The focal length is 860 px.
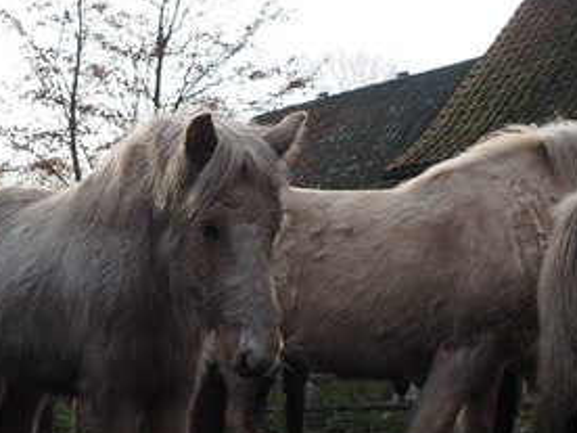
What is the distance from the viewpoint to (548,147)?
5.79 metres

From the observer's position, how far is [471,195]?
18.1 ft

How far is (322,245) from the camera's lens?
5648 millimetres

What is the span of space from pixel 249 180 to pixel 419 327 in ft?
7.35

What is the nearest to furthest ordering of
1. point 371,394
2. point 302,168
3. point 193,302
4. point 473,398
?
point 193,302
point 473,398
point 371,394
point 302,168

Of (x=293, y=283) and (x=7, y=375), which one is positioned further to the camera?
(x=293, y=283)

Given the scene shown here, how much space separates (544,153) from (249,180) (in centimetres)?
299

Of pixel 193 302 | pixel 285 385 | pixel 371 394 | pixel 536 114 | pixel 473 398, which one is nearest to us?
pixel 193 302

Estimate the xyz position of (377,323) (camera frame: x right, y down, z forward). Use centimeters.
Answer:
(52, 65, 537)

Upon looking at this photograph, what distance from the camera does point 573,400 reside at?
450cm

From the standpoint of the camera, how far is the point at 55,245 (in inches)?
156

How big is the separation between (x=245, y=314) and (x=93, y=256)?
0.87 metres

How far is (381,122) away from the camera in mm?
29319

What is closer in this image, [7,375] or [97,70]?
[7,375]

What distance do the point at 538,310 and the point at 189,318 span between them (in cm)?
218

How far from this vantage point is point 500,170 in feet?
18.6

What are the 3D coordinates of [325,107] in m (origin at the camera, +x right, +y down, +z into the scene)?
(1.02, -3.28, 26.49)

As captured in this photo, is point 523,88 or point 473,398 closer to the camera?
point 473,398

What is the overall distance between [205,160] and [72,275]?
0.86 meters

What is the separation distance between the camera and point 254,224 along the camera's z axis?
340cm

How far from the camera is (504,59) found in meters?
19.6

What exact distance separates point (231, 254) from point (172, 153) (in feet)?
1.79

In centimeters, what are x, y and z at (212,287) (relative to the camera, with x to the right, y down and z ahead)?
(-30, 28, 336)
